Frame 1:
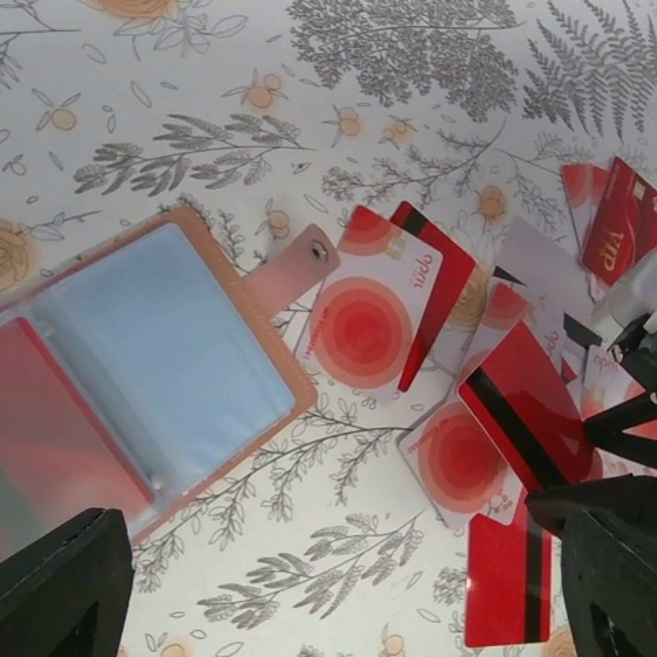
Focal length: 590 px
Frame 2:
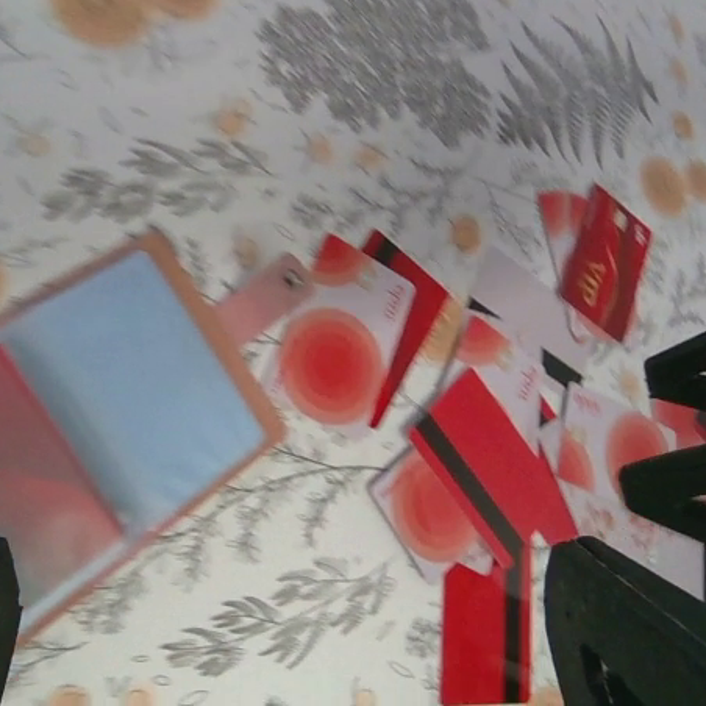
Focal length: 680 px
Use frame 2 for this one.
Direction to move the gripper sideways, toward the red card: right.
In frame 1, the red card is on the right.
